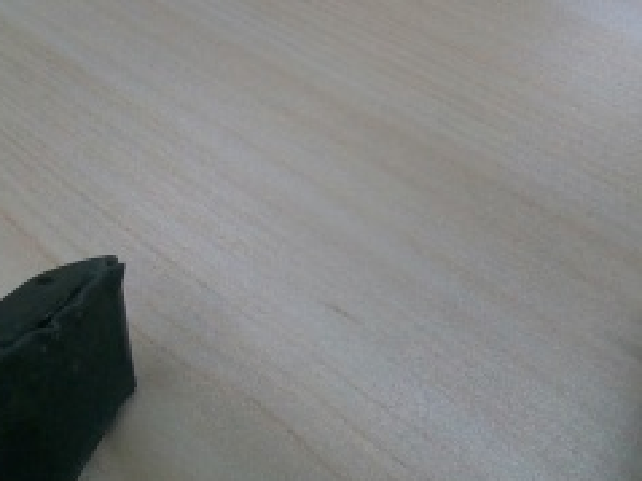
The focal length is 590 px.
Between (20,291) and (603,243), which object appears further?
(603,243)

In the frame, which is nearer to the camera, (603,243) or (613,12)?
(603,243)

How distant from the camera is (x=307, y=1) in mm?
145

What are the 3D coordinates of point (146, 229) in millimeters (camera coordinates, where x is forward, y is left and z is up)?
(114, 33, 2)

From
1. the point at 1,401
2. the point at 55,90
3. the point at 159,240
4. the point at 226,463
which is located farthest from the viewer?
the point at 55,90

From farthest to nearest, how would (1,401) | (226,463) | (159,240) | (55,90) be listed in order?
(55,90) > (159,240) > (226,463) > (1,401)

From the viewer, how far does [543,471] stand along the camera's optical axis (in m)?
0.089

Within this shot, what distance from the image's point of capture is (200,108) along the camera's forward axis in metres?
0.129

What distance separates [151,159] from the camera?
12.3 cm

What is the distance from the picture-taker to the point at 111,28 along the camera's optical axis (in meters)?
0.143

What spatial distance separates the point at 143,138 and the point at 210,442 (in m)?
0.065

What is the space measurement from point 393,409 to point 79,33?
0.376 ft

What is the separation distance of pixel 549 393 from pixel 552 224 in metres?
0.033

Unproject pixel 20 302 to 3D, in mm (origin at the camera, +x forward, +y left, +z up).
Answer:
(68, 34, -7)

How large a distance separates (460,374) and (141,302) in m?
0.058

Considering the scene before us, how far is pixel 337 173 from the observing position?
11.9 centimetres

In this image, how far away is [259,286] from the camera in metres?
0.107

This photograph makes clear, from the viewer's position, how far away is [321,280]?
107mm

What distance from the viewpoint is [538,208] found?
0.112 metres

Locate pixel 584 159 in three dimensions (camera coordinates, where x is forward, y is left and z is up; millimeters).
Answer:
(117, -54, 17)

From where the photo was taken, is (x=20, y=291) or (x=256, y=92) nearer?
(x=20, y=291)

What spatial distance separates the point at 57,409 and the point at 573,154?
103 mm
